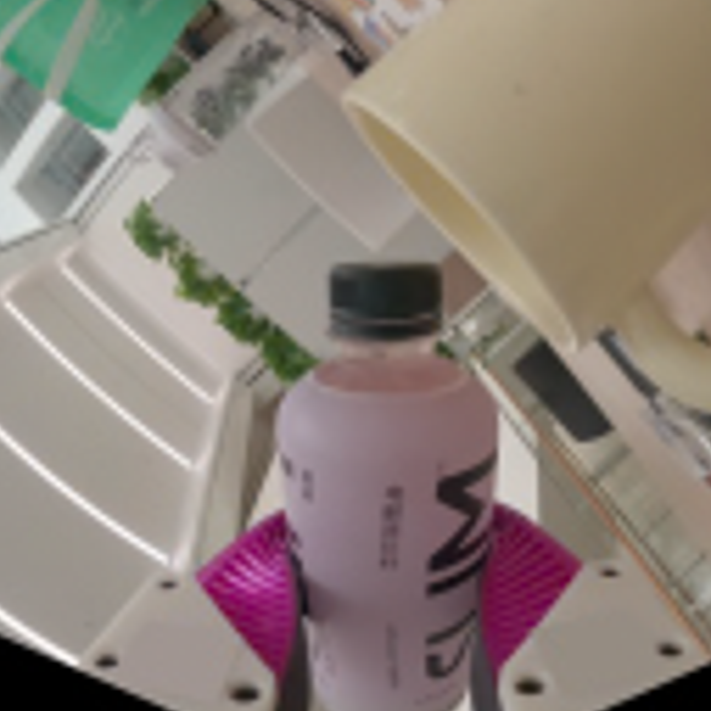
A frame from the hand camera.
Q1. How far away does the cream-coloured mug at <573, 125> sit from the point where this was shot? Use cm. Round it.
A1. Around 7 centimetres.

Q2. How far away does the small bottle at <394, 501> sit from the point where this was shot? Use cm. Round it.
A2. Around 10 centimetres.

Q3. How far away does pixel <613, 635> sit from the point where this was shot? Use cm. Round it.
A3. Around 7 centimetres.

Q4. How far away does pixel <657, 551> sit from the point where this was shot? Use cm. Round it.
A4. Around 261 centimetres.

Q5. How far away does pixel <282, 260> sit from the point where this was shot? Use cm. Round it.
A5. Around 291 centimetres.

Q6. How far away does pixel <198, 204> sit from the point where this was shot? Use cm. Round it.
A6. Around 270 centimetres.

